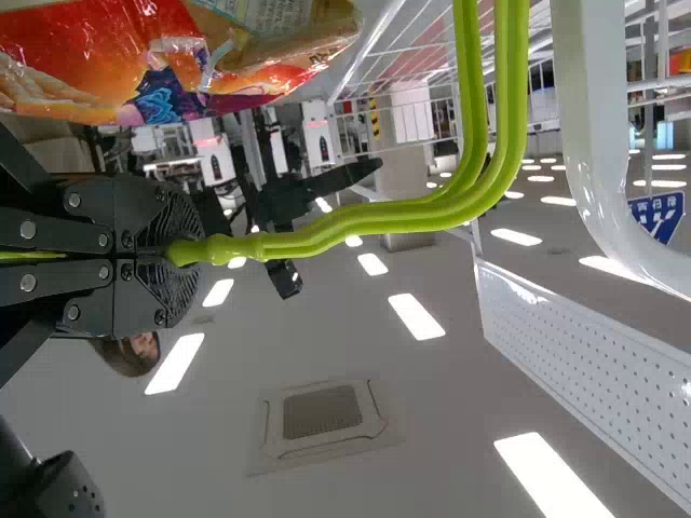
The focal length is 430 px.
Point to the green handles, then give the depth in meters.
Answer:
(379, 220), 0.163 meters

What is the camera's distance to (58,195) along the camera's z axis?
0.135m

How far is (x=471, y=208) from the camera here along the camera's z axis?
0.151m
